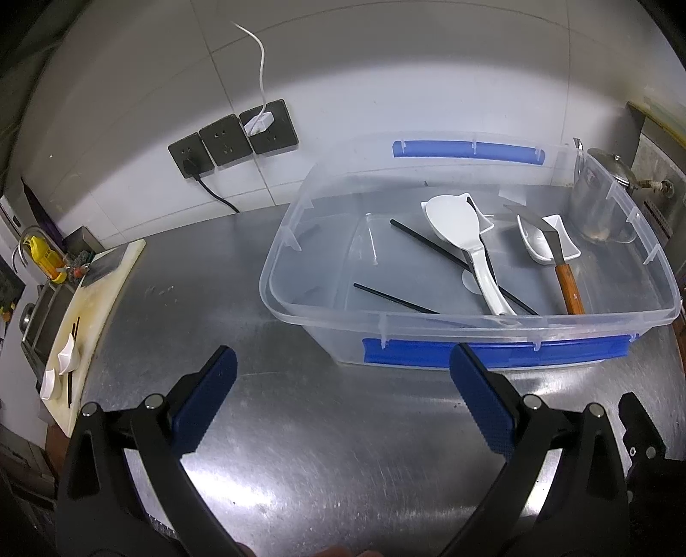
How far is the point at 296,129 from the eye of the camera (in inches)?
14.85

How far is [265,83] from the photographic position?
0.312 metres

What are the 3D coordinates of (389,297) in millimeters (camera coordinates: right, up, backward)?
(54, -26, -304)

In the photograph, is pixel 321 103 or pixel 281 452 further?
pixel 321 103

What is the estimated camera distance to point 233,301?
14.07 inches

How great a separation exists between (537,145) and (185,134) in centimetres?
58.7

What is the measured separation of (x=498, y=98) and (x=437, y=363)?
1.311 feet

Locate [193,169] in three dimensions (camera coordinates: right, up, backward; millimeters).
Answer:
(-287, 203, -419)

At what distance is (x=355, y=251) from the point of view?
0.365 meters

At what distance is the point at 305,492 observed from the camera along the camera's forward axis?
187 mm

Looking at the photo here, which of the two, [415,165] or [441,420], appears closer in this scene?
[441,420]

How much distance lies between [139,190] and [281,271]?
560 millimetres

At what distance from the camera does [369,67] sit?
0.288 m

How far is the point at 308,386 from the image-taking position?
0.852 ft

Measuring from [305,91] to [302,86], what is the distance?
0.010m

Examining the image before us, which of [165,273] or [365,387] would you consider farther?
[165,273]

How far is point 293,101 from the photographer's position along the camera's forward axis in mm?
339
